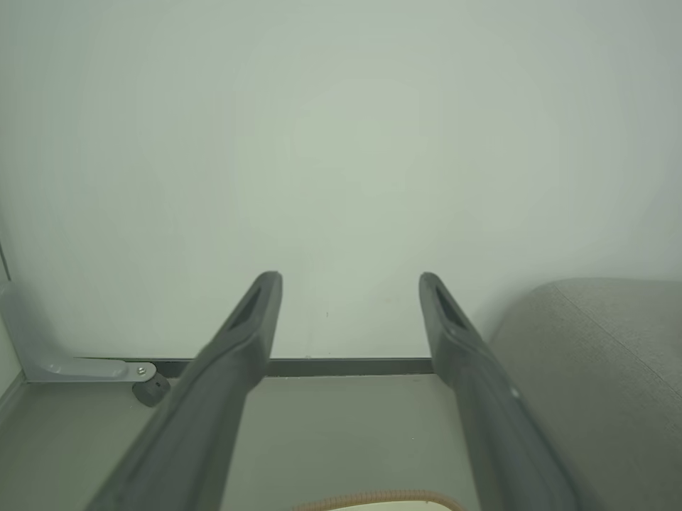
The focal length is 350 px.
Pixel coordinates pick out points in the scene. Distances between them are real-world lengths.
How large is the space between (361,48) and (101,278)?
558mm

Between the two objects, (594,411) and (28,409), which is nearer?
(594,411)

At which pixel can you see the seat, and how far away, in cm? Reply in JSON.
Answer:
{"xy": [602, 370], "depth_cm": 50.1}

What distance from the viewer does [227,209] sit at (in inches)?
22.32

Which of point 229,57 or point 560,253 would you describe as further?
point 560,253

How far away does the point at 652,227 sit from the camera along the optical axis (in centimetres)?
71.2

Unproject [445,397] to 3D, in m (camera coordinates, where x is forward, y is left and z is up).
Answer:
(0.773, -0.243, -0.332)

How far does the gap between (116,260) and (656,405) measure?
33.14 inches

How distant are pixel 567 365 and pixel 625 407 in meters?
0.10

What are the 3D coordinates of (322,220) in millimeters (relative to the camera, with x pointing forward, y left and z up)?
(602, 30, 59)

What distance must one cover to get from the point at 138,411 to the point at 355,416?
16.52 inches

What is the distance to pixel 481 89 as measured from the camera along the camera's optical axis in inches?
21.16

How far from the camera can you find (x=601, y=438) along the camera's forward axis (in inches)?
18.87

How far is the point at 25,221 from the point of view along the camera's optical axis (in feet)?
1.71

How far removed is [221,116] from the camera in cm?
50.2

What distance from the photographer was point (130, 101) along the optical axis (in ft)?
1.56

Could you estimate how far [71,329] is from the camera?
621 millimetres
